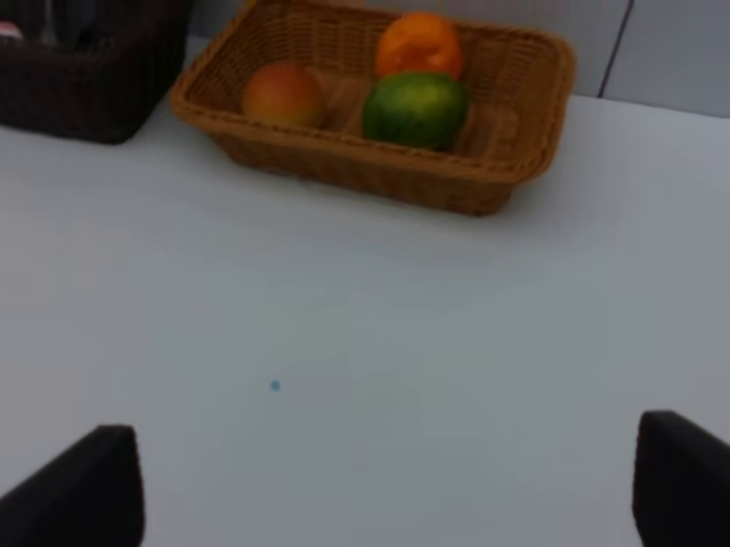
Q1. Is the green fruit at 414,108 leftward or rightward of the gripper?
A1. right

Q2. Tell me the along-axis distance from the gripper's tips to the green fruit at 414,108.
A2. about 43.1 cm

